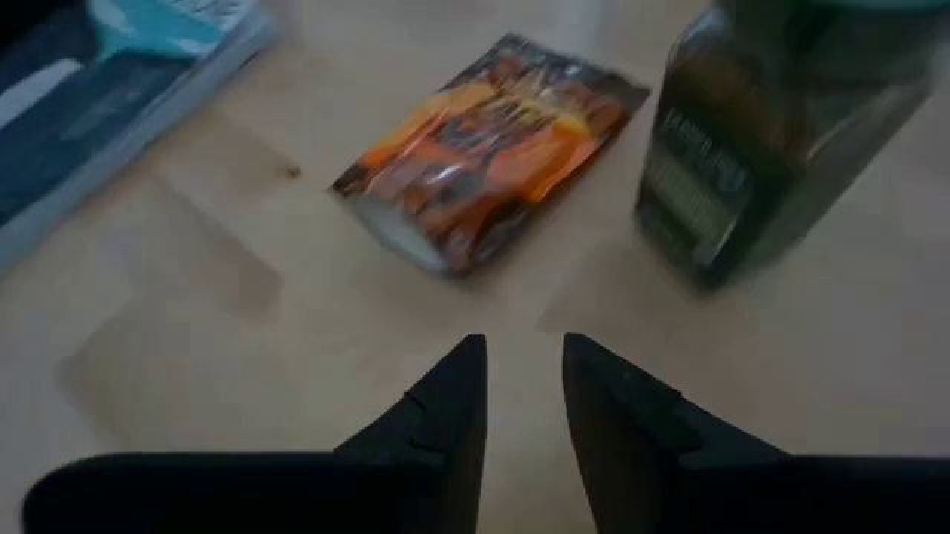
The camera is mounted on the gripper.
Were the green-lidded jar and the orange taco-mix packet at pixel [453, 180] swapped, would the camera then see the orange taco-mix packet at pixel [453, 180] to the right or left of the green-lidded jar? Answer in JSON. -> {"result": "right"}
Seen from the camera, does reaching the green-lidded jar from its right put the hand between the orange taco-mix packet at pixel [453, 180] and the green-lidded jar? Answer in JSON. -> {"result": "no"}
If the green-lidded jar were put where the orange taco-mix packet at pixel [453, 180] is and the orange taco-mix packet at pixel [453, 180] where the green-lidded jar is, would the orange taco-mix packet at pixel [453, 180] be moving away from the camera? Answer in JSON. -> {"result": "no"}
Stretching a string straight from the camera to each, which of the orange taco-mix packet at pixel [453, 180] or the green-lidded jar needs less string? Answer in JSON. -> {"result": "the green-lidded jar"}
